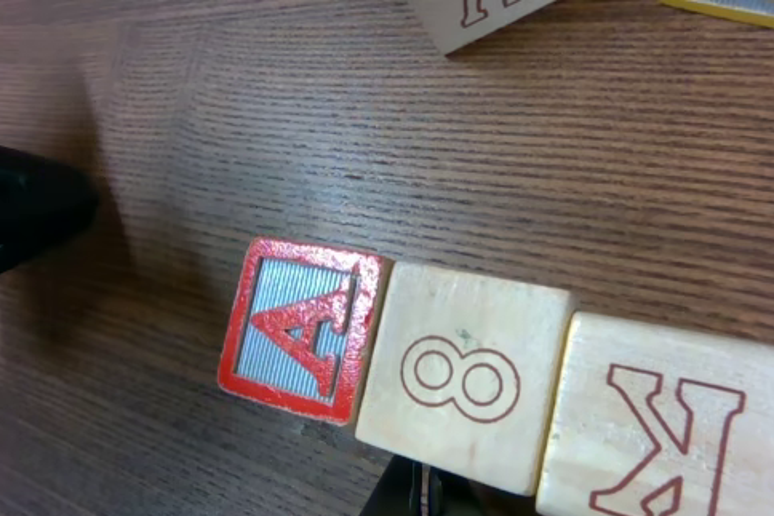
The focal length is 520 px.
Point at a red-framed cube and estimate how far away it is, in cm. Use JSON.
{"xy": [312, 286], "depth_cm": 9.1}
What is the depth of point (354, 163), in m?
0.13
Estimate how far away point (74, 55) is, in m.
0.18
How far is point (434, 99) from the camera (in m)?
0.12
